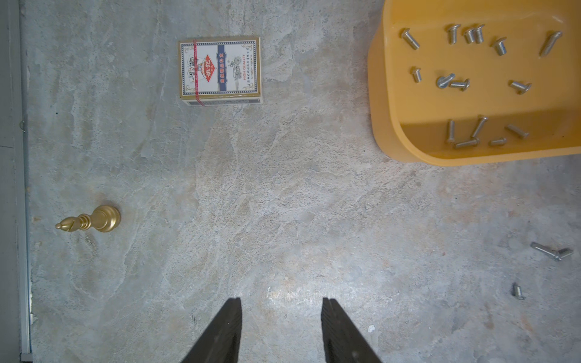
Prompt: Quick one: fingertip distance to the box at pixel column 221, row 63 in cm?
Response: 22.1

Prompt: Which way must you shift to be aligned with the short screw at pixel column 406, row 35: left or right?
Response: right

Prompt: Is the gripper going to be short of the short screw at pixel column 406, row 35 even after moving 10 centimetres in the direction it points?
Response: yep

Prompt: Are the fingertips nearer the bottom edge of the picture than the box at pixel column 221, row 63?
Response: yep

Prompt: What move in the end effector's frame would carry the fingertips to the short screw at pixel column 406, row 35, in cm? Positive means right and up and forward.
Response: (13.3, 12.8, 20.3)

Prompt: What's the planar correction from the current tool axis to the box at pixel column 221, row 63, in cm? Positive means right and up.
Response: (-6.5, 10.3)

